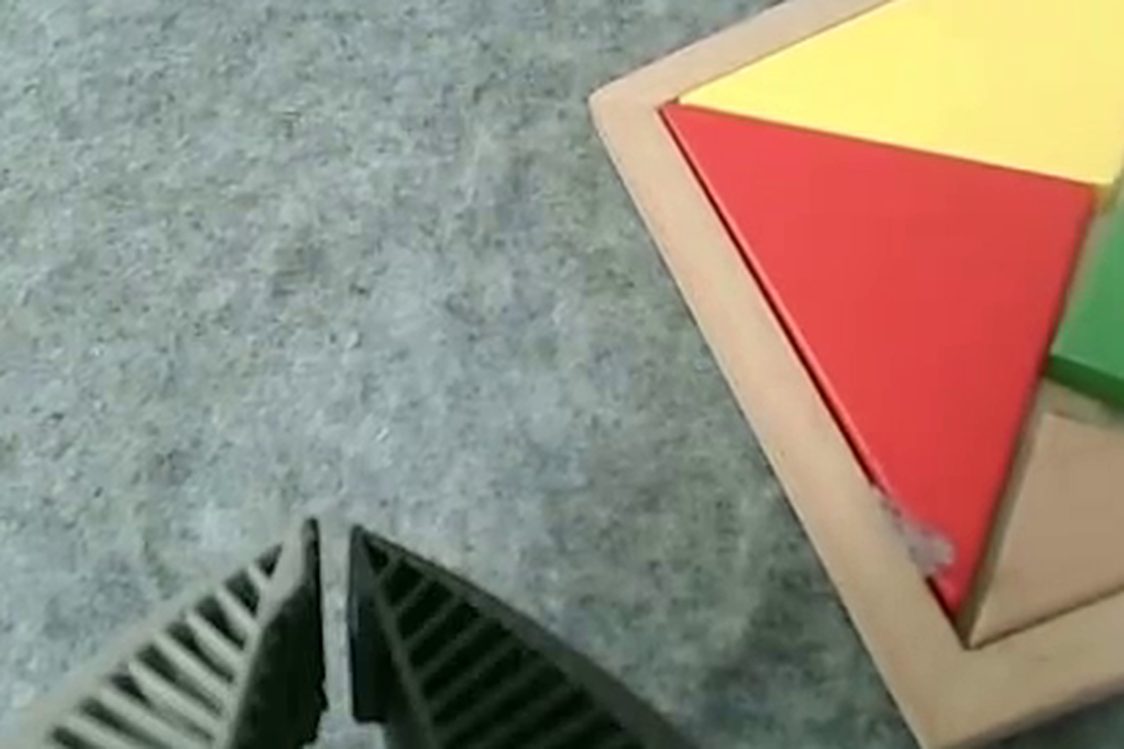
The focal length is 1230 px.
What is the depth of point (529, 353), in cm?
20.6
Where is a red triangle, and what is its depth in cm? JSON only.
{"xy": [914, 269], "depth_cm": 18.2}
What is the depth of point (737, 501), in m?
0.183
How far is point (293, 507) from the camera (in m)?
0.205
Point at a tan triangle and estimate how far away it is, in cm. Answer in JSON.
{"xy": [1117, 507], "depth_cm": 15.9}
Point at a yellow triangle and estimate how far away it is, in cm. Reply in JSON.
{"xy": [1013, 64], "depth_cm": 19.5}
